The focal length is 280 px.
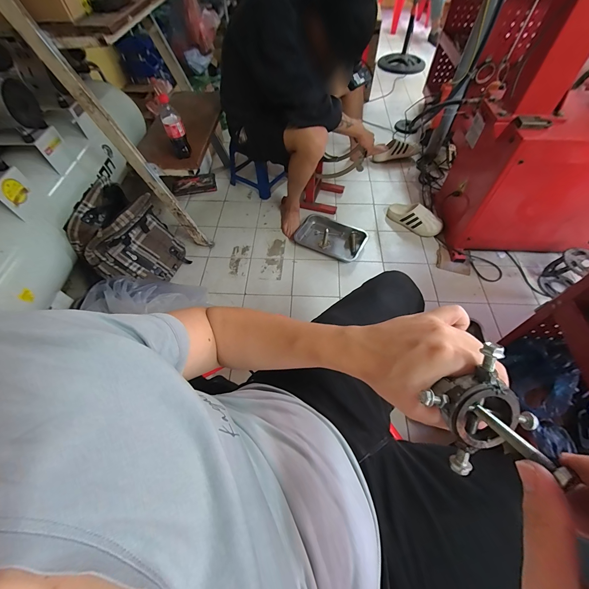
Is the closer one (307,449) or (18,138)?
(307,449)

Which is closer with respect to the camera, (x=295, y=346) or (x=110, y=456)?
(x=110, y=456)

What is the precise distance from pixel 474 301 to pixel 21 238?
150.5cm

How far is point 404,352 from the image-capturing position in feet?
0.768

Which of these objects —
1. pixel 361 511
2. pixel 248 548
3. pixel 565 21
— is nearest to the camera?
pixel 248 548

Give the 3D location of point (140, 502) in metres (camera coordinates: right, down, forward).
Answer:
(-0.090, 0.121, 0.166)

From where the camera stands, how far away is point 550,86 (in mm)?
821

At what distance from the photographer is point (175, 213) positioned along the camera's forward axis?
113.3 cm

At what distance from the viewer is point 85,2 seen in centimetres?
63.7

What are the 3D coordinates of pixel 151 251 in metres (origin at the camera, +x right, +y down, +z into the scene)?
(-0.554, -0.167, 1.100)

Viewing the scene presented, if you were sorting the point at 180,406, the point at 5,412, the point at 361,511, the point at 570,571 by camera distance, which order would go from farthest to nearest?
the point at 361,511
the point at 180,406
the point at 5,412
the point at 570,571

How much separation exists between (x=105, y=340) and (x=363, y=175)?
5.221 feet

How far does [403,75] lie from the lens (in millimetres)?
2158

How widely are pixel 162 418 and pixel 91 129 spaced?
120.9 centimetres

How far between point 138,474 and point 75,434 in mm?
44

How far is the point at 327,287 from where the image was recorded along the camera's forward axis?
3.936ft

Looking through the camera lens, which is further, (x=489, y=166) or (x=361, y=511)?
(x=489, y=166)

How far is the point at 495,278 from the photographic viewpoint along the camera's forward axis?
3.871 ft

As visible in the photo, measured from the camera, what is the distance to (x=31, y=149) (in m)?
0.828

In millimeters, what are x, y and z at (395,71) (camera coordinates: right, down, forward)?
(802, -1768, 2260)

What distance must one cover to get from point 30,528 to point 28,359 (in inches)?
3.68

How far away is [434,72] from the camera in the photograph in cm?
175.8

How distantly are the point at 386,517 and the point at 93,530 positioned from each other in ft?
1.092
